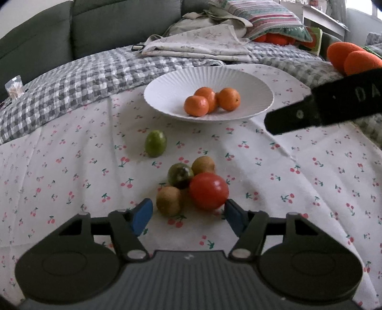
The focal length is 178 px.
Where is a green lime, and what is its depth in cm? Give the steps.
Location: (155, 142)
Edges: (144, 144), (166, 144)
Apparent size = 166 - 144 = 22 px
True size: about 2.8 cm
Distance from the camera = focal length * true size / apparent size = 178 * 2.8 / 22 = 22.7 cm
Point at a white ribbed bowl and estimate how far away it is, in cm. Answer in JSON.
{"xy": [167, 95], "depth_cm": 29.7}
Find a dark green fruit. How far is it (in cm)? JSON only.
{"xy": [180, 175], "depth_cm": 17.2}
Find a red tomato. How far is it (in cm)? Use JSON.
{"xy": [208, 191], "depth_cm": 15.4}
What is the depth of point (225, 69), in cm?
33.9
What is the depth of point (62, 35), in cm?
55.4
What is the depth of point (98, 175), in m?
0.21
